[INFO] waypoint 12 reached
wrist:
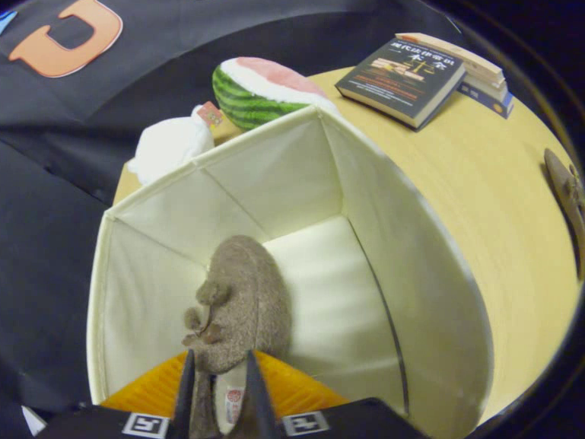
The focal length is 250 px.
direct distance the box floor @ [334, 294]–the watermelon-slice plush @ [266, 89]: 0.294 m
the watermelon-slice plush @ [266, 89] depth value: 0.284 m
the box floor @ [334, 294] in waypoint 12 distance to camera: 0.221 m
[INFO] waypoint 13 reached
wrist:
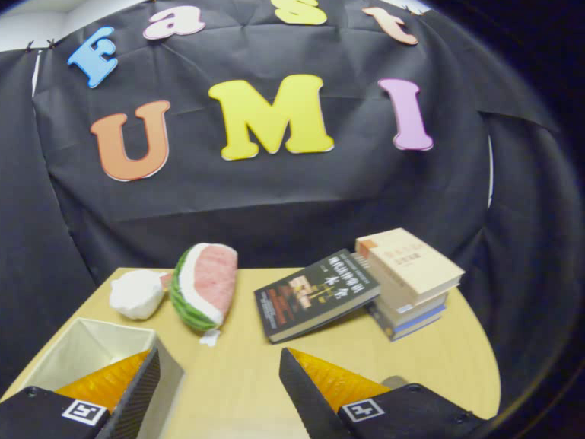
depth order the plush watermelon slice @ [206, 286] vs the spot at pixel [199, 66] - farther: the spot at pixel [199, 66]
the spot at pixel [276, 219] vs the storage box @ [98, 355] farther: the spot at pixel [276, 219]
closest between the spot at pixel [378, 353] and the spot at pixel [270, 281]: the spot at pixel [378, 353]
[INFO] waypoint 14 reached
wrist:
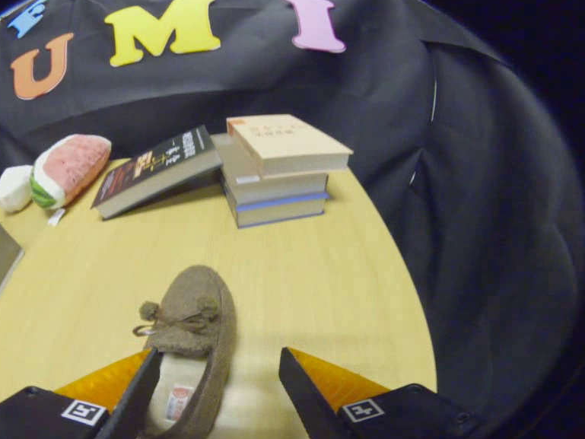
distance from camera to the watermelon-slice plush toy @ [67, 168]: 0.363 m
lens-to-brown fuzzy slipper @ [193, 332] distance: 0.171 m
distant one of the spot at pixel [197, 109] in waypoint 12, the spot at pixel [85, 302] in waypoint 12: the spot at pixel [85, 302] in waypoint 12
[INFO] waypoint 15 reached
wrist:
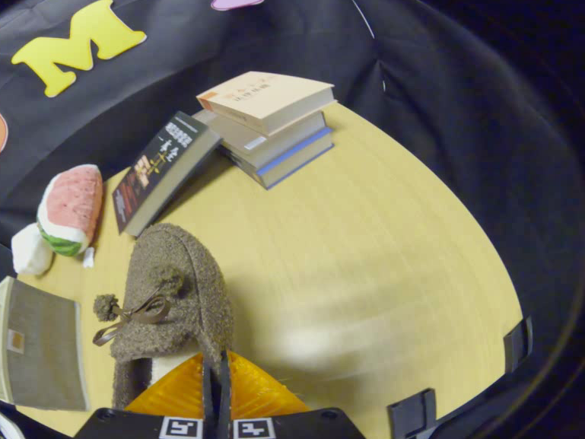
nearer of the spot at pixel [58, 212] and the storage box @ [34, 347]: the storage box @ [34, 347]
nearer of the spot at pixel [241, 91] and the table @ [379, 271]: the table @ [379, 271]
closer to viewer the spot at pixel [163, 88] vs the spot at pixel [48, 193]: the spot at pixel [48, 193]
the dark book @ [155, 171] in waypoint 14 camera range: 0.372 m
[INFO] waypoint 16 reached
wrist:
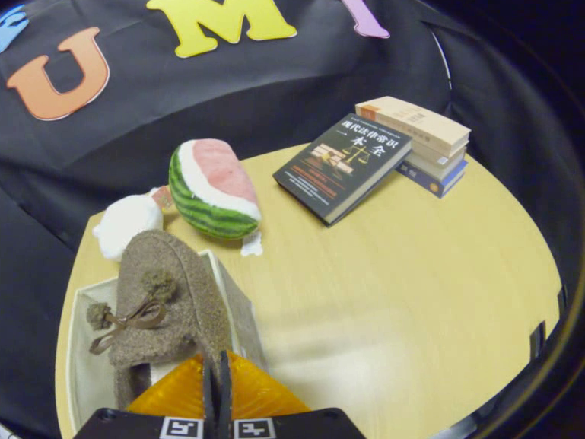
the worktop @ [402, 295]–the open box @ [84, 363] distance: 0.439 m
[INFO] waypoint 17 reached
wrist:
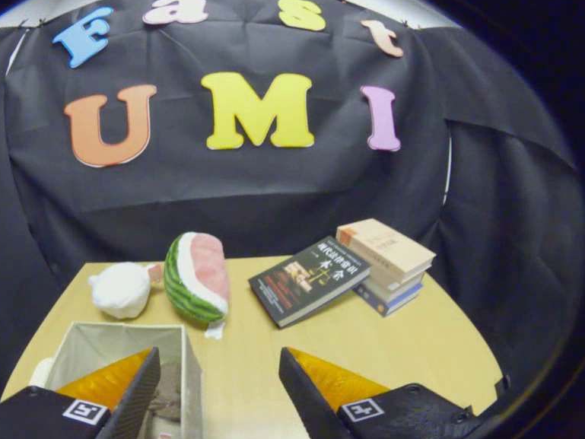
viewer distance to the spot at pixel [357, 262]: 0.579 m
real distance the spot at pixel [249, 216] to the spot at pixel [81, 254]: 0.681 m
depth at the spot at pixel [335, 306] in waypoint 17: 0.578 m
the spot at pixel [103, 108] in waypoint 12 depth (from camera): 0.460 m
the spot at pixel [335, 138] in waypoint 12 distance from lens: 0.158 m
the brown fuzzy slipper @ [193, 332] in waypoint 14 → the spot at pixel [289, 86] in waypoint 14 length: 0.753 m
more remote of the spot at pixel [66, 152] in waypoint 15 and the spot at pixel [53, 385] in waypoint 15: the spot at pixel [66, 152] in waypoint 15
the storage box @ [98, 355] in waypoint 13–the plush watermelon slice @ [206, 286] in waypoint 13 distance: 0.309 m
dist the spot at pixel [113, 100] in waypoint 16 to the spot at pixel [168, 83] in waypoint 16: 0.159 m
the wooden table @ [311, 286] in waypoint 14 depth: 0.307 m
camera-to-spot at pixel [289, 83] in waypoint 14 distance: 0.642 m
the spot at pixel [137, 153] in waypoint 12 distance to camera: 0.341 m
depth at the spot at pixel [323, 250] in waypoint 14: 0.372 m
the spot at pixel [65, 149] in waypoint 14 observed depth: 0.372 m
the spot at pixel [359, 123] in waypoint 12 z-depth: 0.384 m
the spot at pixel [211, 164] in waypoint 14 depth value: 0.394 m
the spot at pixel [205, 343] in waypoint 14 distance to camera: 0.167 m
